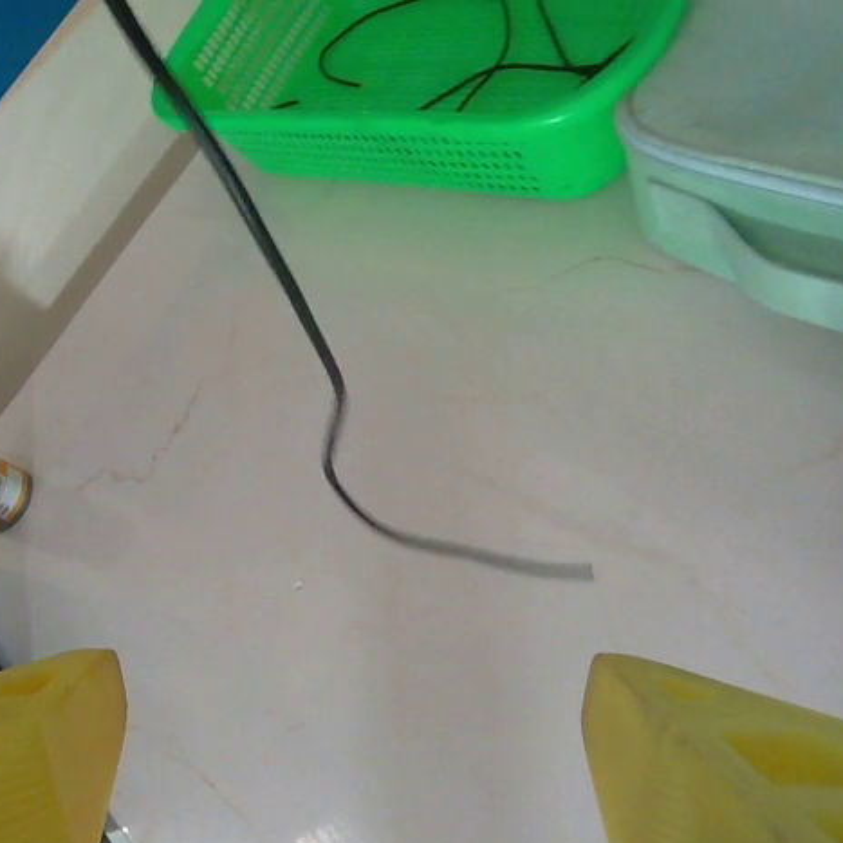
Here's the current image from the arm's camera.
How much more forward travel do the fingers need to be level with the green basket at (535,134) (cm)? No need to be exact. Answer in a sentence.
The forward offset of the green basket at (535,134) from the gripper's fingertips along the tool axis is 29 cm.

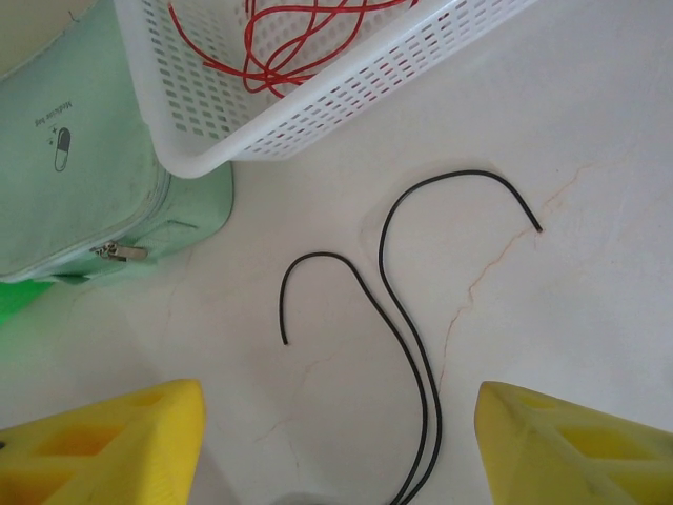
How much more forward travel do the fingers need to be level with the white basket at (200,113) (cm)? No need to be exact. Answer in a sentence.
The forward offset of the white basket at (200,113) from the gripper's fingertips along the tool axis is 26 cm.

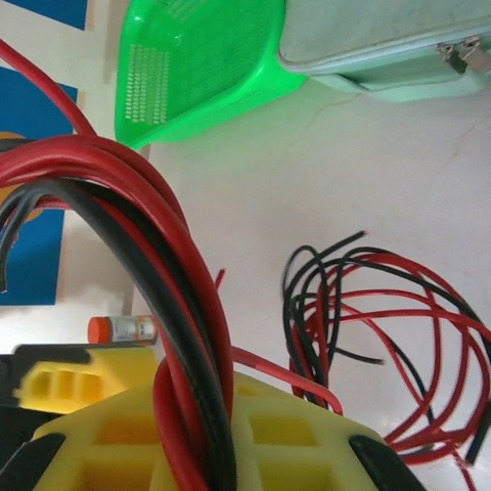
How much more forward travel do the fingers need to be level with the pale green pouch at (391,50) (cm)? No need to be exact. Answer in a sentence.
The forward offset of the pale green pouch at (391,50) from the gripper's fingertips along the tool axis is 25 cm.

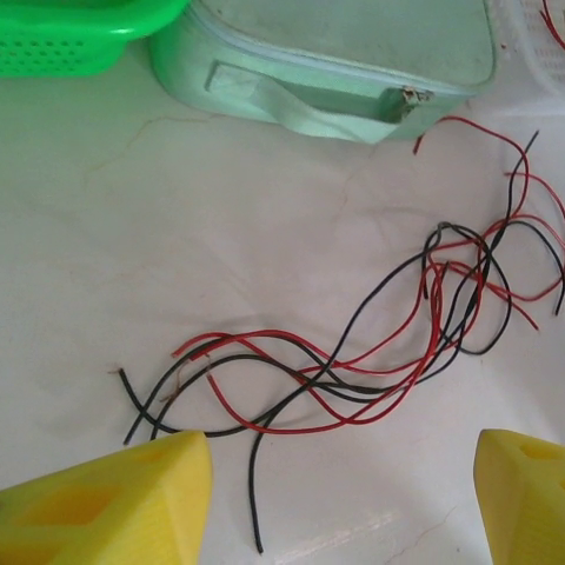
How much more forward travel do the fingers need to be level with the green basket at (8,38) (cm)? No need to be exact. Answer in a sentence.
The forward offset of the green basket at (8,38) from the gripper's fingertips along the tool axis is 19 cm.

